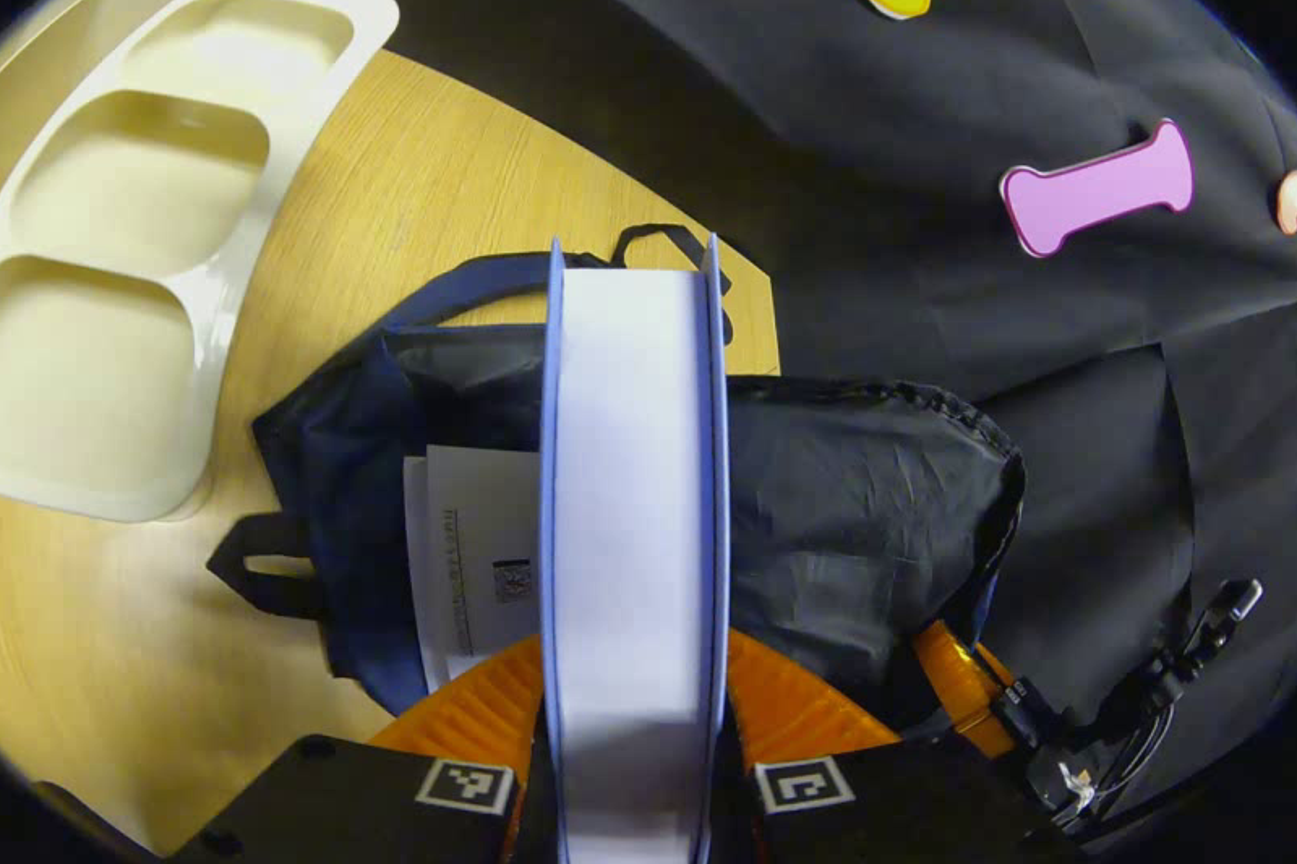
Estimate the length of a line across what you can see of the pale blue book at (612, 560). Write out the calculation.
Actual size ≈ 4.3 cm
Edge pixels: (535, 560), (728, 560)
Apparent size = 728 − 535 = 193 px
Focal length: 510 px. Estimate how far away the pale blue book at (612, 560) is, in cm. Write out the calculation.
Depth = focal length × actual size / apparent size = 510 × 4.3 / 193 = 11.4 cm
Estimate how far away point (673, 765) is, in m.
0.097
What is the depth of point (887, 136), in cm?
37.0
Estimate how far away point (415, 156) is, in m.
0.332
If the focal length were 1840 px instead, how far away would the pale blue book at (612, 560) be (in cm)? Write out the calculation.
Depth = focal length × actual size / apparent size = 1840 × 4.3 / 193 = 41.0 cm
